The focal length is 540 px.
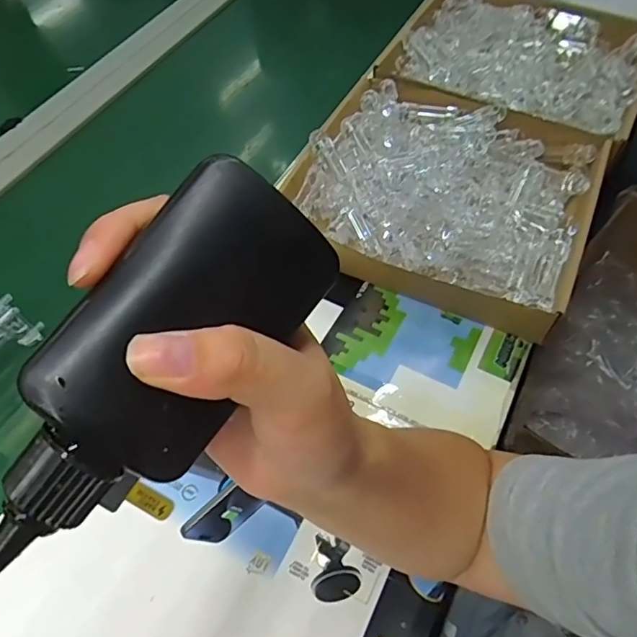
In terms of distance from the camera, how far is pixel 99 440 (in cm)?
14.8

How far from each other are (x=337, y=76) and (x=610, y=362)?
829mm

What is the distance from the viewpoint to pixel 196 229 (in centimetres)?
15.2

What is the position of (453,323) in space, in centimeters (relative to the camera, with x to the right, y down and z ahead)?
(13.6, 0.5, 53.7)

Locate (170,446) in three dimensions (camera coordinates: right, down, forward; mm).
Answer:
(-43, 37, 157)

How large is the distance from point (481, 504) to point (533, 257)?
0.914 ft

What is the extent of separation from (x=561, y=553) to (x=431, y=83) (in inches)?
22.45

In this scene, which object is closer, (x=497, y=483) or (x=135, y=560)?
(x=497, y=483)

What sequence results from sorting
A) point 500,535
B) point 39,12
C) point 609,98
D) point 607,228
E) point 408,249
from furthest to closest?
1. point 39,12
2. point 607,228
3. point 609,98
4. point 408,249
5. point 500,535

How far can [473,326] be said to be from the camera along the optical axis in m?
0.534

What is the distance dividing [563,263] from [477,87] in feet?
1.074

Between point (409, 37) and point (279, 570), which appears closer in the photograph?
point (279, 570)

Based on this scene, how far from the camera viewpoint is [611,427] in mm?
773

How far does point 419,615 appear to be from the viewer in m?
0.395

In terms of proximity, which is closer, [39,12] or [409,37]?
[409,37]

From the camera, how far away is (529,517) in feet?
1.007

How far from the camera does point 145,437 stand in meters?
0.153

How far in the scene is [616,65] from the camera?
2.241 ft

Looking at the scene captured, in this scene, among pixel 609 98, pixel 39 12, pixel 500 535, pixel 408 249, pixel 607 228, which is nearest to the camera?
pixel 500 535

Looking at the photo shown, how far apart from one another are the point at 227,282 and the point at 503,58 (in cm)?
69.4

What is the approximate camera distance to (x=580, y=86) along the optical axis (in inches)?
26.99

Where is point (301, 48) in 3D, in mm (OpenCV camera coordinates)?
(-37, -590, 1163)

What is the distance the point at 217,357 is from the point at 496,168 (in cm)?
52.7
